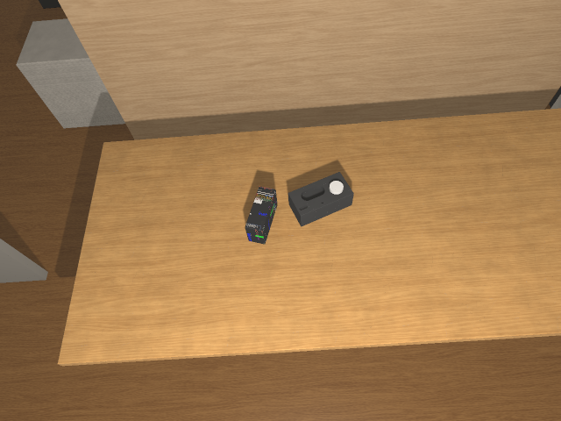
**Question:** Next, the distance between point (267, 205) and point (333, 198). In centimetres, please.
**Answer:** around 18.2 cm

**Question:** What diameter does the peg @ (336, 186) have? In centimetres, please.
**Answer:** around 3.9 cm

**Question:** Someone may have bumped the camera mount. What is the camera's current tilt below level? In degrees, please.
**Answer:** around 60 degrees

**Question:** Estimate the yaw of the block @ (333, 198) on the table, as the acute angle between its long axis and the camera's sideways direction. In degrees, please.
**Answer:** around 24 degrees

